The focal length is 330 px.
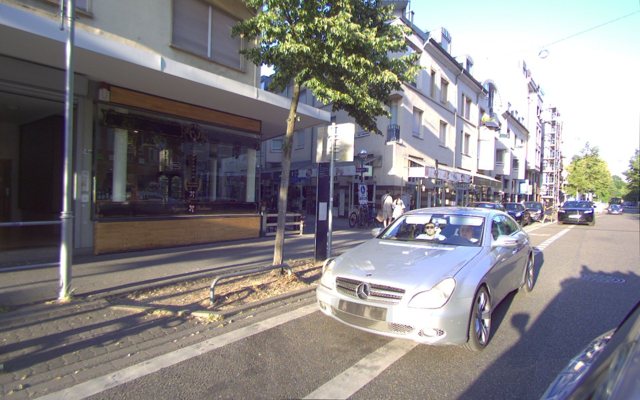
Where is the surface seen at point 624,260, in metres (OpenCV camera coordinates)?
(7.63, 1.53, 8.17)

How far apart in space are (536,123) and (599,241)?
39991mm

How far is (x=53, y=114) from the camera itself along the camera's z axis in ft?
28.4

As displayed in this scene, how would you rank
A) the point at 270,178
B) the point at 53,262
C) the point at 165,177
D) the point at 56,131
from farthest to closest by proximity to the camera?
the point at 270,178 > the point at 165,177 > the point at 56,131 > the point at 53,262

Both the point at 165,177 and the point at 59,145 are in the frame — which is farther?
the point at 165,177

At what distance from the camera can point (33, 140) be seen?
32.2 feet

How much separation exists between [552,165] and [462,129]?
142ft

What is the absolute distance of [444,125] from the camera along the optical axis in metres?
22.8

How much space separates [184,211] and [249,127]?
319 cm

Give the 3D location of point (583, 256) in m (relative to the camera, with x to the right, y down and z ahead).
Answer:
(7.00, 1.52, 8.65)

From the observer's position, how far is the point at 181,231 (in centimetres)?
861

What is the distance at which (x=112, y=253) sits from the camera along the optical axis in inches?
287

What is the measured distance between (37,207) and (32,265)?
4389 mm

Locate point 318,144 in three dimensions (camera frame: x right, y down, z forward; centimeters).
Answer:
(7, -109, 726)

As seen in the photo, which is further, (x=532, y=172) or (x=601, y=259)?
(x=532, y=172)

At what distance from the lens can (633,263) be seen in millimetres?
7694

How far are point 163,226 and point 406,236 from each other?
5.98m

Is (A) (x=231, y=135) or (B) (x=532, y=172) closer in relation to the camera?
(A) (x=231, y=135)

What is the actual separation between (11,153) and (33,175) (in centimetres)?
150

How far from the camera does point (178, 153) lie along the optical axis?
1807cm

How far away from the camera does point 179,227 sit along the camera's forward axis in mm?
8565

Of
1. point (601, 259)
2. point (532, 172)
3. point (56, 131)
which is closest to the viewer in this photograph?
point (601, 259)

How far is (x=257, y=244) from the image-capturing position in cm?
936
